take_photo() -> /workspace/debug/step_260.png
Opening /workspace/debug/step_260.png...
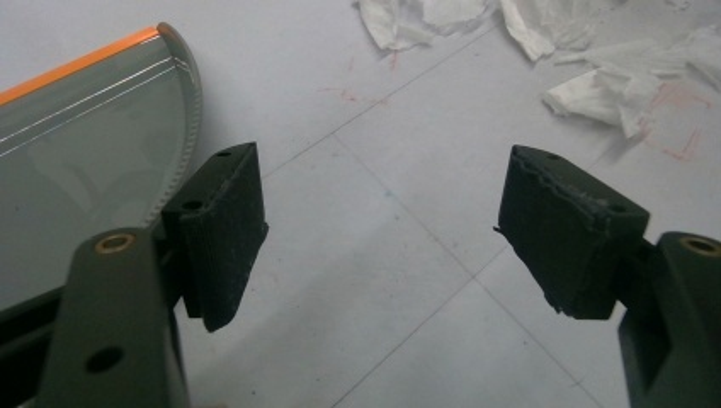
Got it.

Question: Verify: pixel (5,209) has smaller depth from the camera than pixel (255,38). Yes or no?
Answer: Yes.

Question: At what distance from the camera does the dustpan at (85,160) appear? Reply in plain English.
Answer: The depth is 173 millimetres.

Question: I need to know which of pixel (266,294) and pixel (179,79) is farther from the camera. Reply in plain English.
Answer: Pixel (179,79) sits farther back.

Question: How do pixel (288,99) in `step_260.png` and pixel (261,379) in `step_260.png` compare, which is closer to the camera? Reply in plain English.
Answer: Pretty sure it's pixel (261,379) in `step_260.png`.

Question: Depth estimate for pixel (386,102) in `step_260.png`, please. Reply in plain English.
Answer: Looks like 191 millimetres.

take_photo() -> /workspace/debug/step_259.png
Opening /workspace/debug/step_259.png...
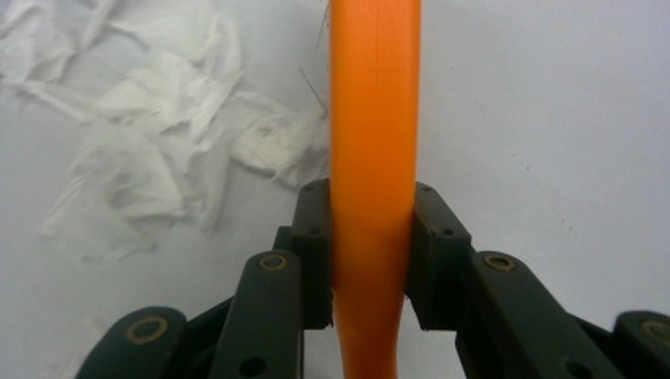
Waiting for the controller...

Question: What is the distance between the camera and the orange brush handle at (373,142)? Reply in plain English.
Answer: Somewhere near 83 millimetres.

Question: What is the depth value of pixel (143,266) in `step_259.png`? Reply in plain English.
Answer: Close to 165 millimetres.

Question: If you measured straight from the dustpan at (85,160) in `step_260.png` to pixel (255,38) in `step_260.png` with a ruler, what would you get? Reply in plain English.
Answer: Approximately 110 millimetres.

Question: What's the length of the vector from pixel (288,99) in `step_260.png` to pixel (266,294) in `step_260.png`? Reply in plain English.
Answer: roughly 101 millimetres

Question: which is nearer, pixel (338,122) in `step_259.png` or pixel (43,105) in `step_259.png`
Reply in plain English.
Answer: Pixel (338,122) in `step_259.png`.

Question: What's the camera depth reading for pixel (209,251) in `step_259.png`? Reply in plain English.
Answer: Around 165 millimetres.

